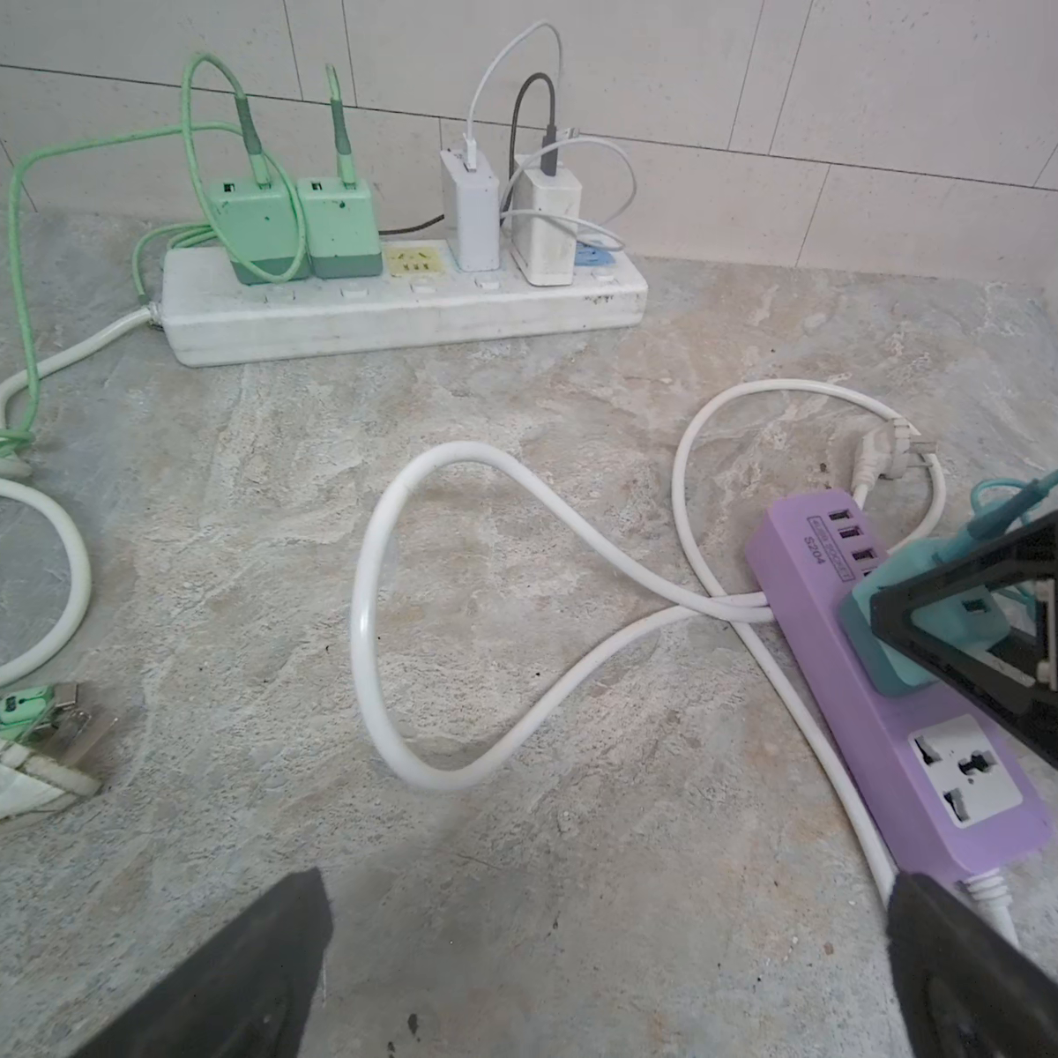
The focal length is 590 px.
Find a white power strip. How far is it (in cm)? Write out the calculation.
Position in the image: (429, 302)
Endpoints: (160, 307), (647, 292)
Apparent size = √((647 - 160)² + (307 - 292)²) = 487 px
Physical size ≈ 29.7 cm
Distance from the camera = focal length × physical size / apparent size = 590 × 29.7 / 487 = 36.0 cm
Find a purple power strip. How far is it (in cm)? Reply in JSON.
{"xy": [811, 553], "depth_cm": 27.1}
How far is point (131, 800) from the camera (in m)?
0.209
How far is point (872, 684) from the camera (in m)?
0.242
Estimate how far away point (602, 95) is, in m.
0.462
